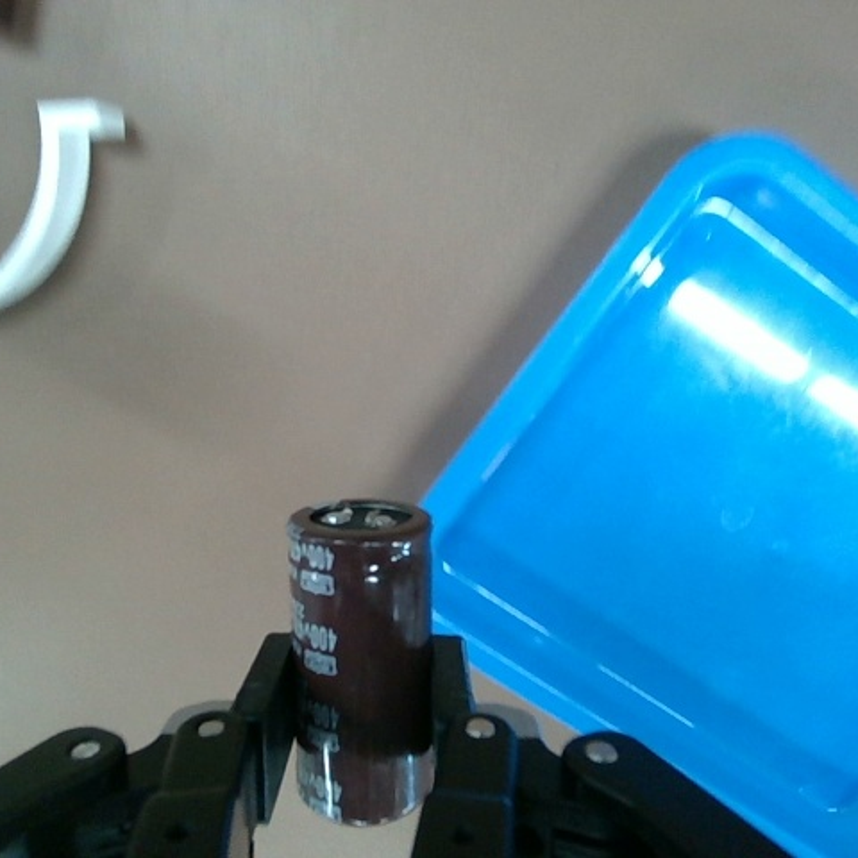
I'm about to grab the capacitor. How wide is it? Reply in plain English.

Something like 28 millimetres.

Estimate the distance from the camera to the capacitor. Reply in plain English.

Its depth is about 135 millimetres.

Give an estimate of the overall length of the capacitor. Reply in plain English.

Roughly 66 millimetres at its longest.

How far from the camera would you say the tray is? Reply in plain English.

334 millimetres or so.

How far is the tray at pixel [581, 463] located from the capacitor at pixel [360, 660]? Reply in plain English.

Estimated: 222 millimetres.

